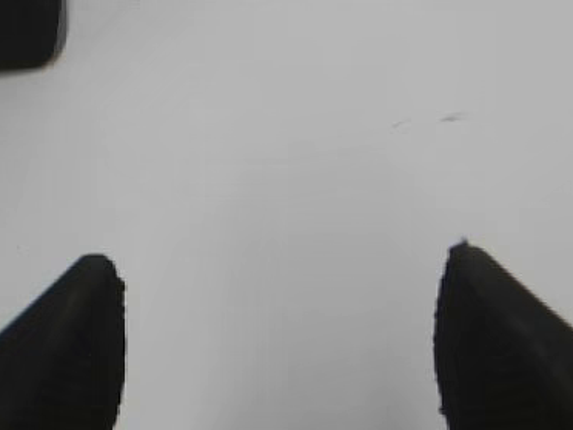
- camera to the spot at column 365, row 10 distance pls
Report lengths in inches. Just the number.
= 17.2
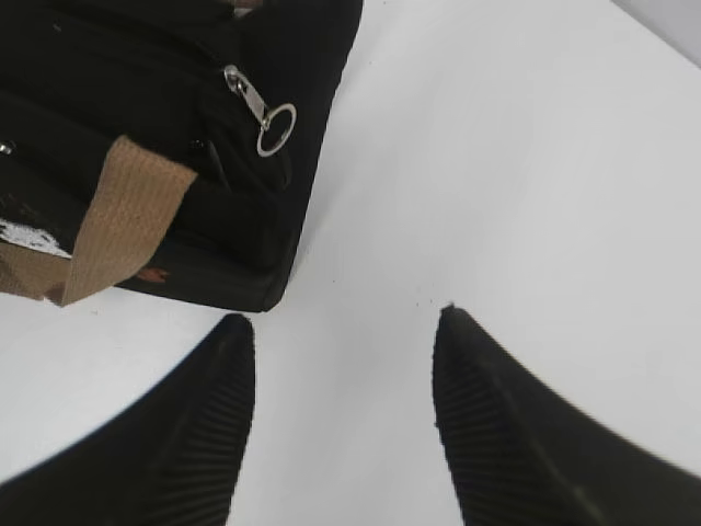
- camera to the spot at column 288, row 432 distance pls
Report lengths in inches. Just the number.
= 13.6
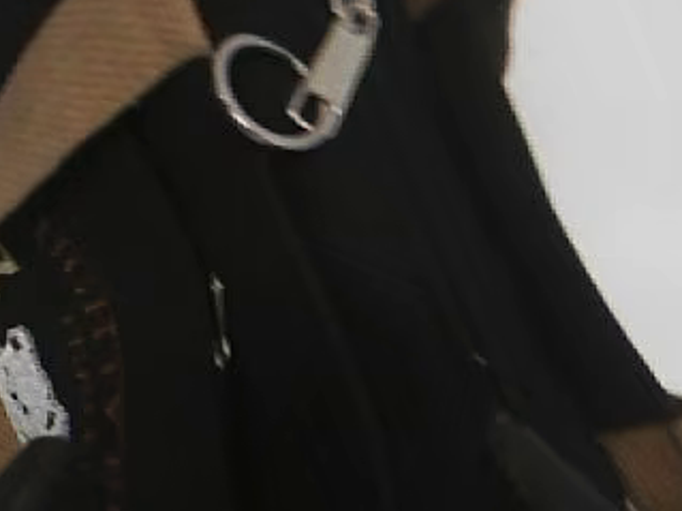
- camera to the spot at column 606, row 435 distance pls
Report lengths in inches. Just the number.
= 9.3
